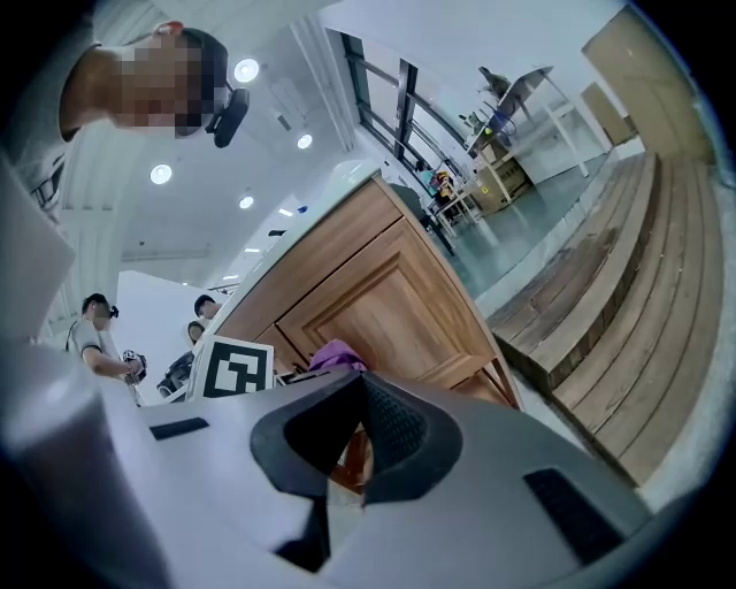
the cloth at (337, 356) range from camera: 23.4 cm
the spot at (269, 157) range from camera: 421.4 cm
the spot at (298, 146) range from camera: 448.1 cm
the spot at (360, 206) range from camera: 23.9 cm
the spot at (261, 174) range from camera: 452.6 cm
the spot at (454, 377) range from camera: 26.3 cm
